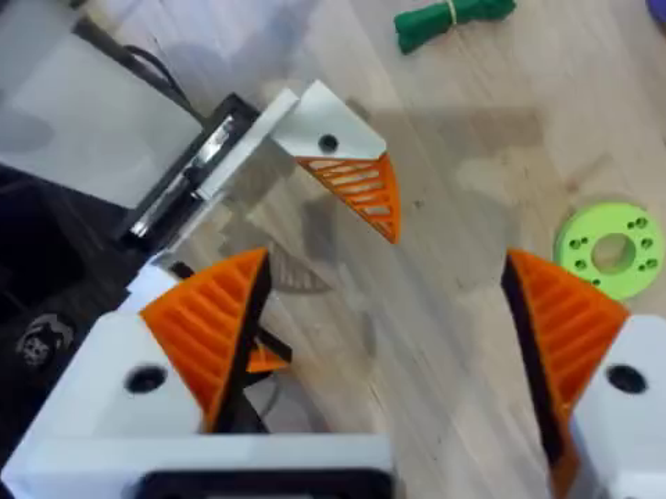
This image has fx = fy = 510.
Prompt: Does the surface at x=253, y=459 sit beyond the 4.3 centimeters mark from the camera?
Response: yes

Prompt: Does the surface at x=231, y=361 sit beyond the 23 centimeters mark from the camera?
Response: no

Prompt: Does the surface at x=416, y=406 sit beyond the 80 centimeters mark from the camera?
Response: no

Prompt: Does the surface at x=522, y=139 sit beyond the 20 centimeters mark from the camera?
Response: yes

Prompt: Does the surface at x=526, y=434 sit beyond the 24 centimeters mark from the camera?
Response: yes

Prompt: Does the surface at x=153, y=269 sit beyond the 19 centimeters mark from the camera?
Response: yes

